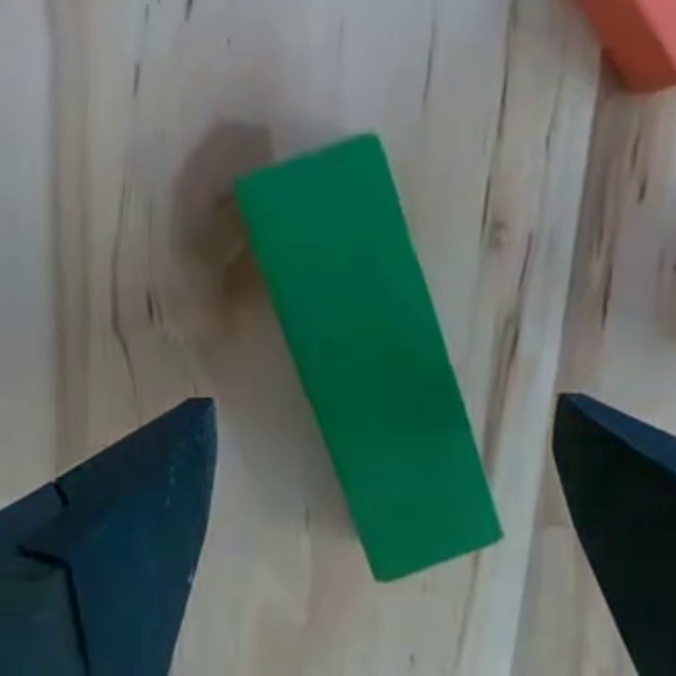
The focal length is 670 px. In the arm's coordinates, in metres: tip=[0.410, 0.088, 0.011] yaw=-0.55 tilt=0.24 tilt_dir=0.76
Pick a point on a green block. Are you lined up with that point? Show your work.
Green block: at (365, 410)
Where the gripper would land: (391, 410)
Offset right in the image ~ -0.004 m
Offset up in the image ~ 0.000 m
Image right, in the arm's axes = (cos(yaw), sin(yaw)) = (cos(-0.55), sin(-0.55)) = (0.853, -0.523)
Image up, in the arm's axes = (-sin(yaw), cos(yaw)) = (0.523, 0.853)
Move = offset right * image right + offset up * image up = -0.004 * (0.853, -0.523) + 0.000 * (0.523, 0.853) = (-0.003, 0.002) m
New position = tip + move = (0.410, 0.088) + (-0.003, 0.002) = (0.407, 0.090) m
Distance to move = sqrt((-0.003)**2 + 0.002**2) = 0.004 m
Lined up (within 0.02 m)? 0.004 < 0.02, so yes
